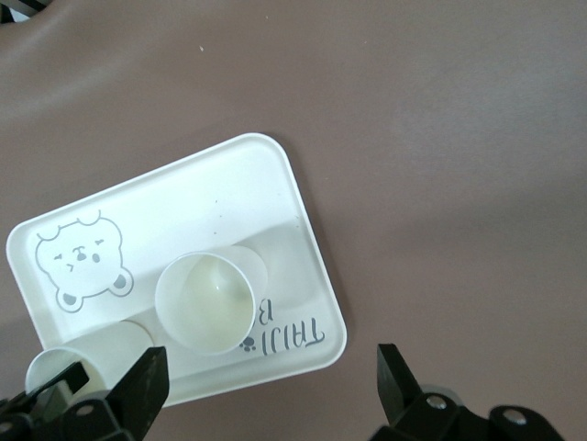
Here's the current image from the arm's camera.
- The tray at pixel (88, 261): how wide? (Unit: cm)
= 22.4
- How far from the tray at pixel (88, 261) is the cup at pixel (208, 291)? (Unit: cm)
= 13.2
